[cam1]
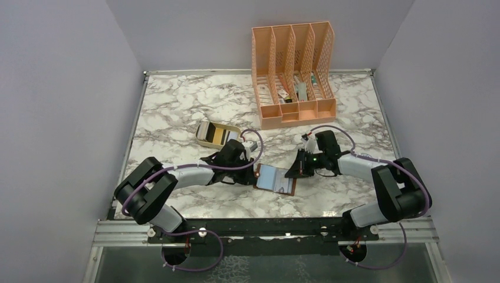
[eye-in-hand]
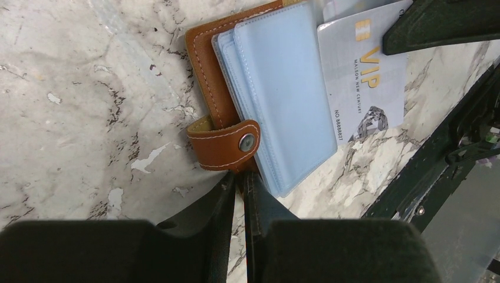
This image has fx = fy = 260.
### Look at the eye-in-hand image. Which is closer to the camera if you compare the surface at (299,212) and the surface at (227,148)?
surface at (227,148)

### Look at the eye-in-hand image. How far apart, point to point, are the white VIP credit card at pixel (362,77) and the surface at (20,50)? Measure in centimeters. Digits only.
17.3

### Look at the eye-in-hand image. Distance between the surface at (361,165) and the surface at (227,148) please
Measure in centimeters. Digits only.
14.6

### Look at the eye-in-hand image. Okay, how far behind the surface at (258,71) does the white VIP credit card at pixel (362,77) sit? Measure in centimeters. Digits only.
4.0

